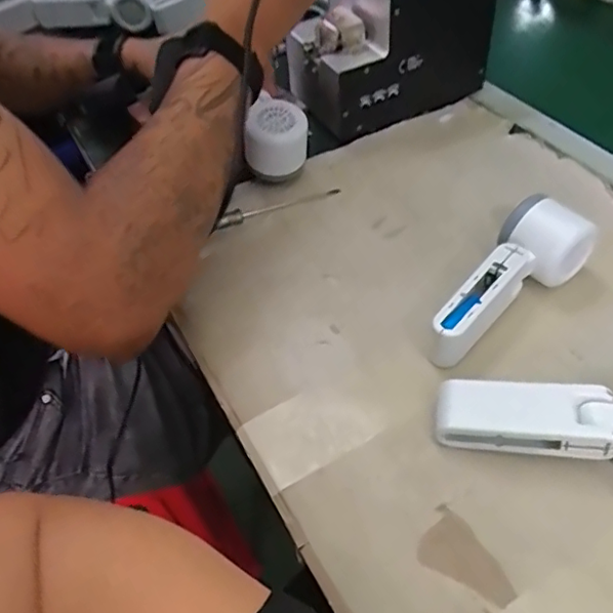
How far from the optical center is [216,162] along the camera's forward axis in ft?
1.337

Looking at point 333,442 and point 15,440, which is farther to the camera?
point 15,440

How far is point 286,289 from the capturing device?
18.14 inches

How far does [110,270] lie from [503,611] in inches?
11.33

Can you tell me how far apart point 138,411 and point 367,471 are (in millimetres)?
292

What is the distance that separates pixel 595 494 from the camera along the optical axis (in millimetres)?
352

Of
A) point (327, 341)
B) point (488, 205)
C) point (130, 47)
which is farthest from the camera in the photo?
point (130, 47)

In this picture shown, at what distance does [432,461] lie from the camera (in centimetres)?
36.9

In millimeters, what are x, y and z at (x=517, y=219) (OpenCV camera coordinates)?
(160, -66, 447)

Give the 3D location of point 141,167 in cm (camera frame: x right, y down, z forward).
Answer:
(-10.1, -8.6, 36.4)

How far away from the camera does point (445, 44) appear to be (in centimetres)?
57.0

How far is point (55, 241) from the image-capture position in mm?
330

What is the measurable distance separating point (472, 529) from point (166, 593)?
0.600 ft

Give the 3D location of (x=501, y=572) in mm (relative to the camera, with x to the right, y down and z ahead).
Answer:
(108, 147, 326)

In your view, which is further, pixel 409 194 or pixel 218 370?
pixel 409 194

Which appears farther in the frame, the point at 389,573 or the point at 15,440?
the point at 15,440

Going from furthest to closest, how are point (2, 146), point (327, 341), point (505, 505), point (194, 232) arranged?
1. point (327, 341)
2. point (194, 232)
3. point (505, 505)
4. point (2, 146)

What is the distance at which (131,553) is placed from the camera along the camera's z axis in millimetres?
250

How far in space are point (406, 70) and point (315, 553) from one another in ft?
1.455

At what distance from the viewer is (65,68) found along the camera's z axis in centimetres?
62.4

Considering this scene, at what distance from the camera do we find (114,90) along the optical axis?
0.587 metres

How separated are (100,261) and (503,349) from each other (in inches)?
11.11

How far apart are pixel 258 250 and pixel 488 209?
205 mm
